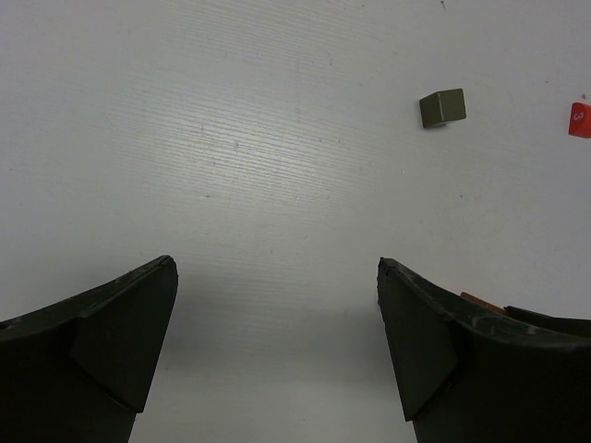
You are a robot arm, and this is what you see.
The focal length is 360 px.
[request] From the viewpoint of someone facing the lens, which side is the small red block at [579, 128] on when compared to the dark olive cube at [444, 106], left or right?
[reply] left
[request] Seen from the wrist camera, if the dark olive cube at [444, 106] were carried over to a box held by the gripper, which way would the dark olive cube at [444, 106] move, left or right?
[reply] left
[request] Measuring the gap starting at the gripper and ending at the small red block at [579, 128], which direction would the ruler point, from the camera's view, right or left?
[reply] right
